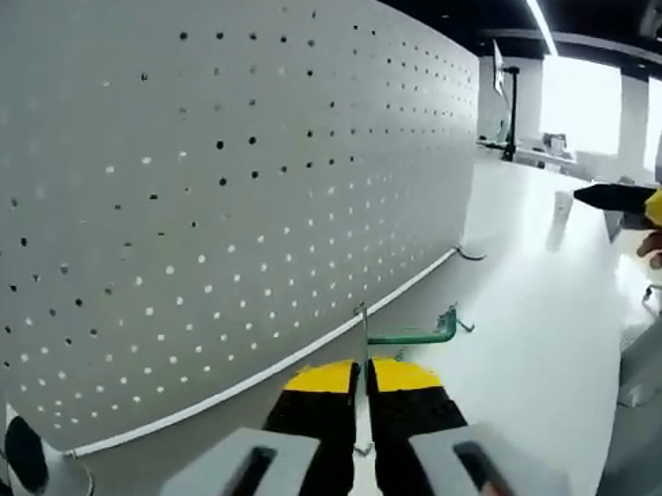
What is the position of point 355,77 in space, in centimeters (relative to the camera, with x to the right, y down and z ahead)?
(2.0, -15.5, 22.9)

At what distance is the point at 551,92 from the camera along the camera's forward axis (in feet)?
11.165

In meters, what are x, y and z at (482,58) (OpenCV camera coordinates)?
(2.675, -3.385, 3.783)

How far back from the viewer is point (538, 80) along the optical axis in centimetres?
349.1

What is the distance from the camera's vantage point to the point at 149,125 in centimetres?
13.8

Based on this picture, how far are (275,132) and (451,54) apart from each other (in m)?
0.307

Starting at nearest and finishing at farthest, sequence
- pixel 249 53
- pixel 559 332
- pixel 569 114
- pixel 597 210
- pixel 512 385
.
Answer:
1. pixel 249 53
2. pixel 512 385
3. pixel 559 332
4. pixel 597 210
5. pixel 569 114

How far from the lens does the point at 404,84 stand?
0.896 ft

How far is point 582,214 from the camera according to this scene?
705 mm

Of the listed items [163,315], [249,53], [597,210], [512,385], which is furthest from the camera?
[597,210]

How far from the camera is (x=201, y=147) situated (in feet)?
0.550

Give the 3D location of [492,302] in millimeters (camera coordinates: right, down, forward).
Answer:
(238, 86, 374)

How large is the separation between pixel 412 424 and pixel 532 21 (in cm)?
521.9

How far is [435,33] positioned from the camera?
0.276 metres

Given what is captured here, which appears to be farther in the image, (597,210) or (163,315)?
(597,210)

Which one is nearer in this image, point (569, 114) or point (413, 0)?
point (413, 0)

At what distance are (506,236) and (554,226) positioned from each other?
0.693ft

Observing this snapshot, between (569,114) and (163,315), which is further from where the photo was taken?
(569,114)

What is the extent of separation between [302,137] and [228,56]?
9.0 centimetres

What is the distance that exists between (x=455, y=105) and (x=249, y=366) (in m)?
0.438

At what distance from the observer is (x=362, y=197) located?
29.1 centimetres

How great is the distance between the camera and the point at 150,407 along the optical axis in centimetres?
19.5

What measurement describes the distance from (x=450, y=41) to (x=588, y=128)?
5.457m
